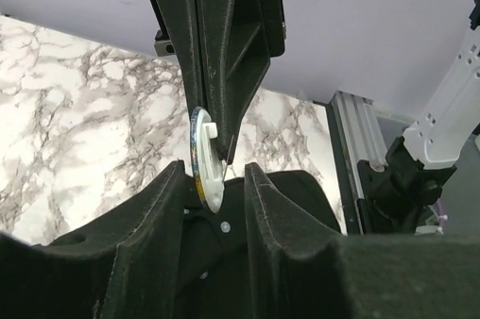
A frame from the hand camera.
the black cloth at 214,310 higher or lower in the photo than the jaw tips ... lower
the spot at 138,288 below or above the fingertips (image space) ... below
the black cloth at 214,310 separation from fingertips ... 0.33 metres
